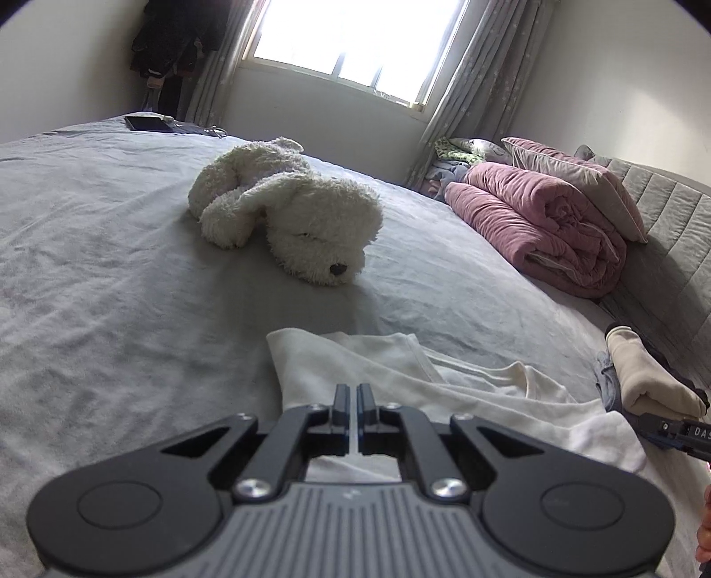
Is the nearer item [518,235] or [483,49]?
[518,235]

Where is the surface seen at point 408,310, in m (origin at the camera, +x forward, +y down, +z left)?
(0.384, -0.003, -0.067)

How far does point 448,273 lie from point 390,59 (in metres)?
2.36

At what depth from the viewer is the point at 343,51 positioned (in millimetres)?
1909

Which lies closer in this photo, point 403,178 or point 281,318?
point 281,318

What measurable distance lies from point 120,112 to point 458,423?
256.4 centimetres

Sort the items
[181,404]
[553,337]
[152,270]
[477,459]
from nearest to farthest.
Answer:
[477,459], [181,404], [152,270], [553,337]

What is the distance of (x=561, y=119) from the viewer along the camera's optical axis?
152.4cm

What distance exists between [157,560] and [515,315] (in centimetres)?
57.2

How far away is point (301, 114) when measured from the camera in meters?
2.06

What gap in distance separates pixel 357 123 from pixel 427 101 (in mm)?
561

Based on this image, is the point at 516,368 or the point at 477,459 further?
the point at 516,368

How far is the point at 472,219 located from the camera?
110.6 centimetres

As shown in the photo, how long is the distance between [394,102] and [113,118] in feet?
6.14

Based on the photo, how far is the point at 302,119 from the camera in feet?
6.82

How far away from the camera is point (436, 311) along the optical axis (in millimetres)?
408

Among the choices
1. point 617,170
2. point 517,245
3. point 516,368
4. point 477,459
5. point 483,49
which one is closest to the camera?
point 477,459

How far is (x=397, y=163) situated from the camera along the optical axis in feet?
7.40

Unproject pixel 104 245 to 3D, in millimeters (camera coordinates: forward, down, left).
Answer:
(266, -69, 250)

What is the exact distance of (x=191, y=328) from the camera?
228mm

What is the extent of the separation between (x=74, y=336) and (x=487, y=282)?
25.55 inches

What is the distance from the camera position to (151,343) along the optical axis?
19.9cm

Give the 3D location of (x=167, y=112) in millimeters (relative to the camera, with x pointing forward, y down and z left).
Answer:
(1797, -1436, 1310)
